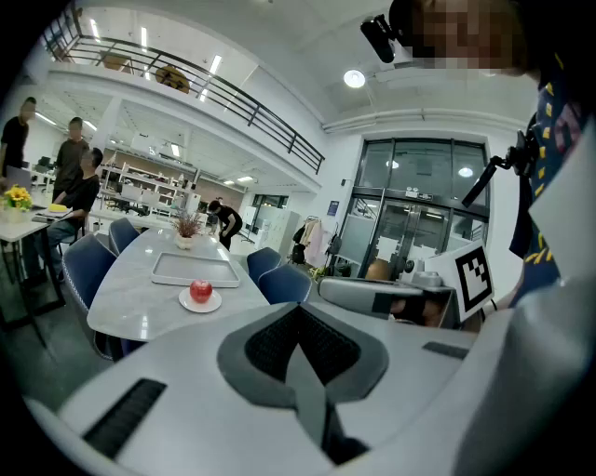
line length the spot at (169,276) to the spot at (337,130) (feet): 16
d(the spot at (335,351), the spot at (304,204)) (feet): 15
farther from viewpoint the spot at (415,169) vs the spot at (169,276): spot at (415,169)
